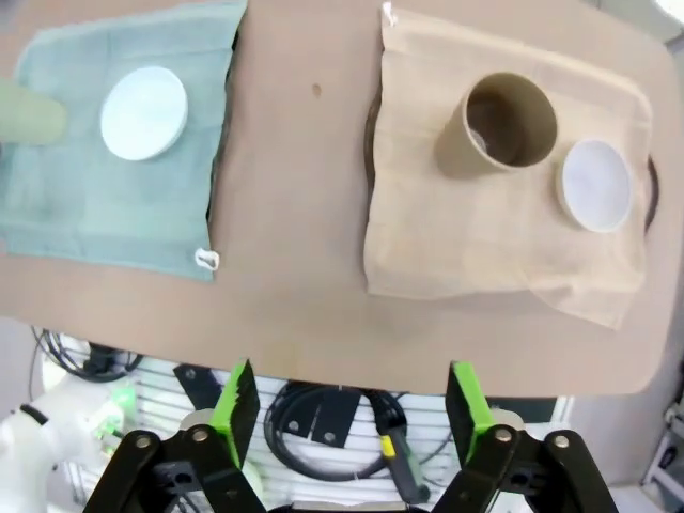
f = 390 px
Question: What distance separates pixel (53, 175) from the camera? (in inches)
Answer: 17.0 inches from the camera.

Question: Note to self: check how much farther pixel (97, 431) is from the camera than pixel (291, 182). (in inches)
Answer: Close to 3.9 inches.

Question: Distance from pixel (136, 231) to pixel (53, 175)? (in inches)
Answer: That's roughly 7.0 inches.

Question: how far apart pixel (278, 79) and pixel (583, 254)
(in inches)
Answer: That's roughly 17.5 inches.

